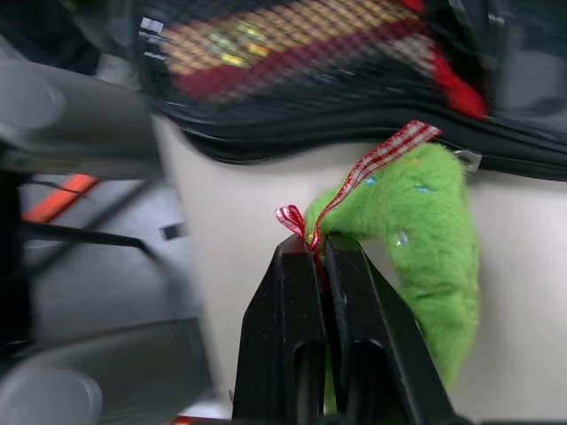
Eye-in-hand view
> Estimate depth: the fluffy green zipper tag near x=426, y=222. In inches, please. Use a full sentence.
Relative to the camera, the fluffy green zipper tag near x=426, y=222 sits at a depth of 3.1 in.
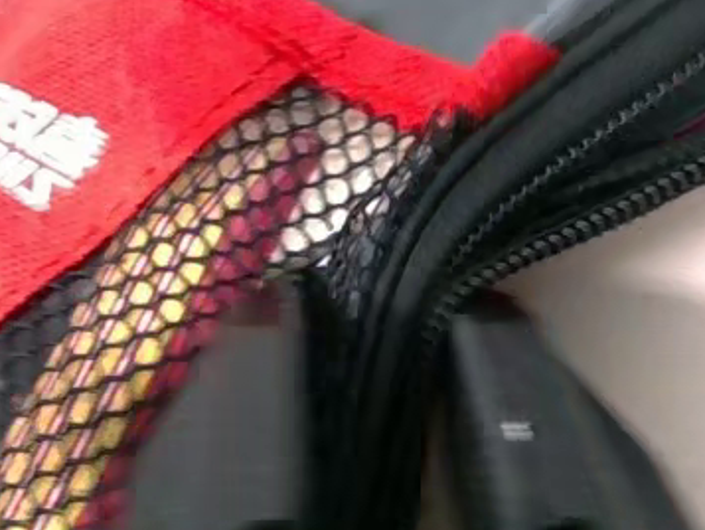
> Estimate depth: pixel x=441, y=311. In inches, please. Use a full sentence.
Relative to the camera, pixel x=441, y=311 sits at a depth of 3.4 in.
